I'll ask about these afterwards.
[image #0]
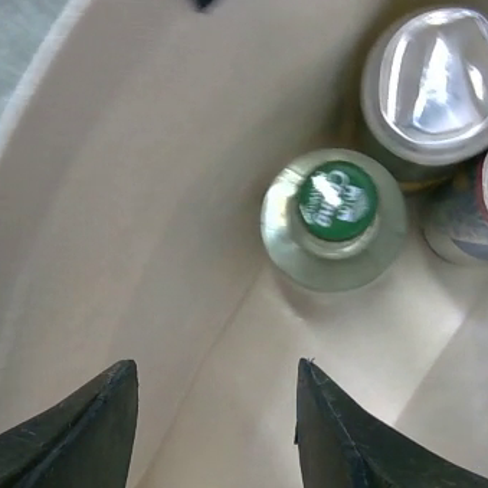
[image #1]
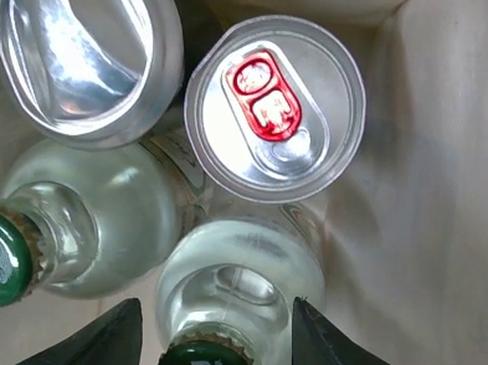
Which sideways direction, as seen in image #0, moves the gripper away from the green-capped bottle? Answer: left
